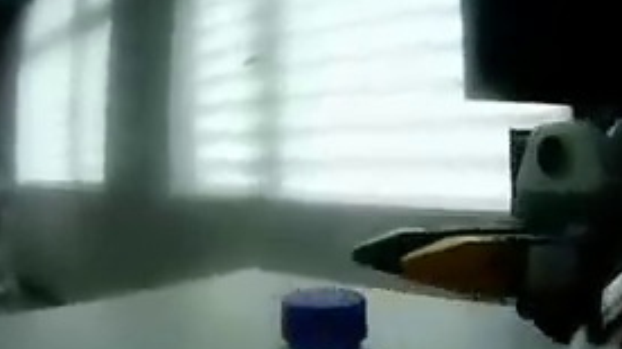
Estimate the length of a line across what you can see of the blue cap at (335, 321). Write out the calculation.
True span ≈ 3.8 cm
Edge pixels: (282, 321), (366, 321)
Apparent span = 366 − 282 = 84 px
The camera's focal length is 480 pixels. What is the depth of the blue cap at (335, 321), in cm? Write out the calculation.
Distance = focal length × true span ÷ apparent span = 480 × 3.8 ÷ 84 = 21.7 cm
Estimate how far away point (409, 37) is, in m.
1.546
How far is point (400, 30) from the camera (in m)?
1.564
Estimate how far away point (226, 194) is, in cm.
205.1
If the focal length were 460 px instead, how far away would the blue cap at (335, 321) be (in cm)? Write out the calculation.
Distance = focal length × true span ÷ apparent span = 460 × 3.8 ÷ 84 = 20.8 cm
